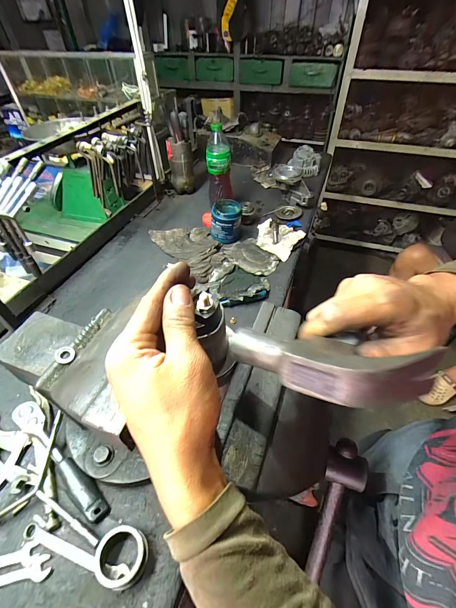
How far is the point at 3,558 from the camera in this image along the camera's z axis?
396mm

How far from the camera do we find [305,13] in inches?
68.92

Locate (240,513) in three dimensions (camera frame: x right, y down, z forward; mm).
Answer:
(8, 132, 177)

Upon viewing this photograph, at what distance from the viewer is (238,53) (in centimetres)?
188.5

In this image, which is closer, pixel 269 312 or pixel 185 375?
pixel 185 375

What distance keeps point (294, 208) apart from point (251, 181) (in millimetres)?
272

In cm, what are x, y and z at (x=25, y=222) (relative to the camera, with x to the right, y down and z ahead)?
(-78.5, -31.7, 109.3)

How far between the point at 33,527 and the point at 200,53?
2.559 metres

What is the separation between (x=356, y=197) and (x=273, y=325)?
78.71 inches

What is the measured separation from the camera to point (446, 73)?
1.364 metres

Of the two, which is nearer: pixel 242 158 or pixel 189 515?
pixel 189 515

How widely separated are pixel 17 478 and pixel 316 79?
2278 millimetres

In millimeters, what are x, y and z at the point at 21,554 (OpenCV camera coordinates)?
(-292, 353, 398)

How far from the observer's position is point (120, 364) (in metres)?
0.186

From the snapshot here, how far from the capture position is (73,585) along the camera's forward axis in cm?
37.8

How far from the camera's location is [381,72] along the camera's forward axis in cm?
141.2

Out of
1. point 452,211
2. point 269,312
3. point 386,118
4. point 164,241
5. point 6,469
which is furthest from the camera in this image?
point 452,211

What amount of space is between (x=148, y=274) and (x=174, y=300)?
2.130ft

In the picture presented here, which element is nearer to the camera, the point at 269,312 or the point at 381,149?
the point at 269,312

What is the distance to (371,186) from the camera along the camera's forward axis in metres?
1.875

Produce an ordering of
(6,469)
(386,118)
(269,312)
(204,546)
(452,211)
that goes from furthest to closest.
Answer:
1. (452,211)
2. (386,118)
3. (6,469)
4. (269,312)
5. (204,546)

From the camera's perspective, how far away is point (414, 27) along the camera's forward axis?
1350mm

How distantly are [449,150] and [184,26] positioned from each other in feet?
6.771
